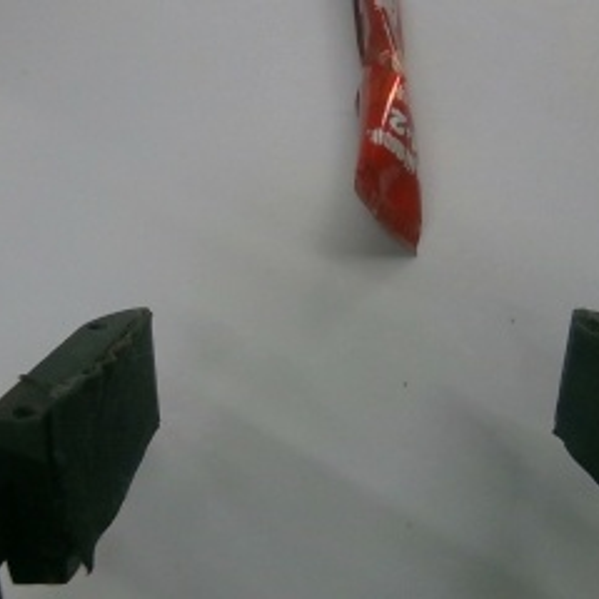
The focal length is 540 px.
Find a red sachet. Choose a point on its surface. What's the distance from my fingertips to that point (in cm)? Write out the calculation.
Where the fingertips would meet: at (348, 341), depth ≈ 11.2 cm
Red sachet: at (388, 118), depth ≈ 13.3 cm
Forward = object depth - fingertip depth = 13.3 - 11.2 = 2.1 cm
Right of the fingertips ≈ 1.2 cm
Down from the fingertips ≈ -5.3 cm
Distance = √(forward² + right² + down²) = √(2.1² + 1.2² + (-5.3)²) = 5.8 cm
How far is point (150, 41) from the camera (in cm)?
18.5
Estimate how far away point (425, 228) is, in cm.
14.6
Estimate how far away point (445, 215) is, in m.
0.148
